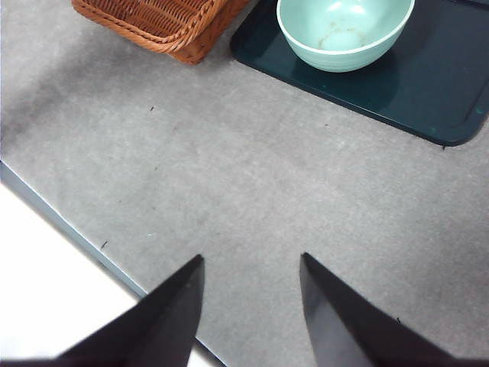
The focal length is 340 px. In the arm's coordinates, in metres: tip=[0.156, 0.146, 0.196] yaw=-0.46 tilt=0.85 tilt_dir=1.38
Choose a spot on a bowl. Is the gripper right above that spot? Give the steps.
Bowl: pixel (344, 31)
Going straight down, the gripper lands at: (313, 310)
Gap right in the image ≈ 0.054 m
Gap up in the image ≈ 0.273 m
Image right, in the arm's axes = (cos(yaw), sin(yaw)) = (cos(-0.46), sin(-0.46)) = (0.896, -0.444)
Image up, in the arm's axes = (-sin(yaw), cos(yaw)) = (0.444, 0.896)
Move = gap right · image right + gap up · image up = 0.054 · (0.896, -0.444) + 0.273 · (0.444, 0.896) = (0.170, 0.221) m
Goal = tip + move = (0.156, 0.146) + (0.170, 0.221) = (0.326, 0.367) m
Length of the move = √(0.170² + 0.221²) = 0.279 m
Lined up (within 0.02 m)? 0.279 ≥ 0.02, so no
